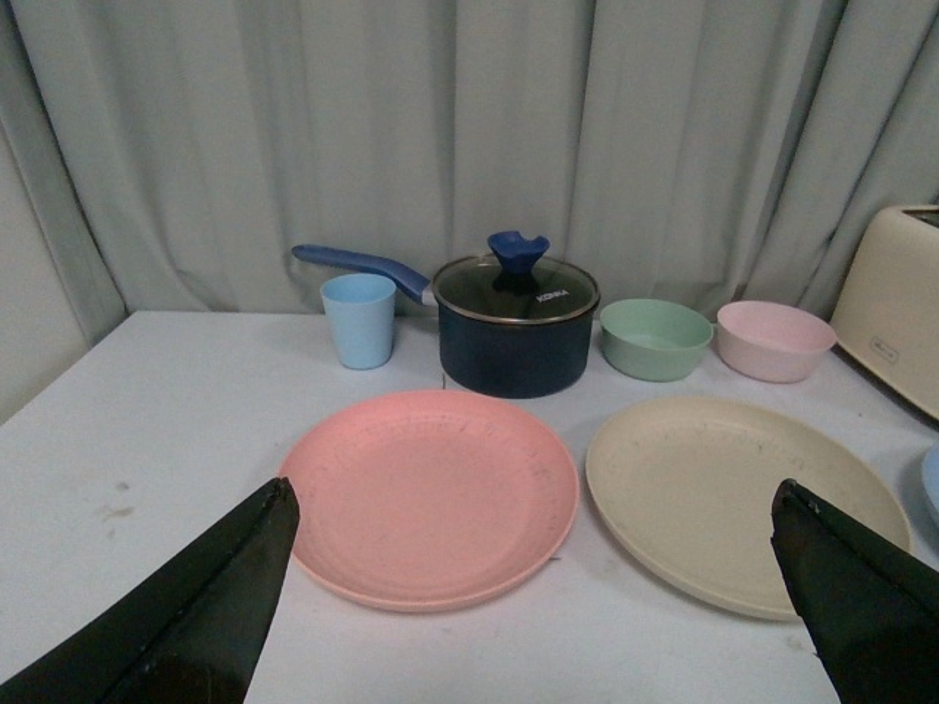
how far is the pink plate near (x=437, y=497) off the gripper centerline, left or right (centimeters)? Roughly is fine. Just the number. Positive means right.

-3

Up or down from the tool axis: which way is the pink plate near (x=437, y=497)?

down

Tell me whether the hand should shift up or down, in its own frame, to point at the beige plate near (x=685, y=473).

down

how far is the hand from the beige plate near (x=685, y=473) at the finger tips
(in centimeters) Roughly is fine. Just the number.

42

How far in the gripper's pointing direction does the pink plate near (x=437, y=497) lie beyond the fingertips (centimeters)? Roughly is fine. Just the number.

26

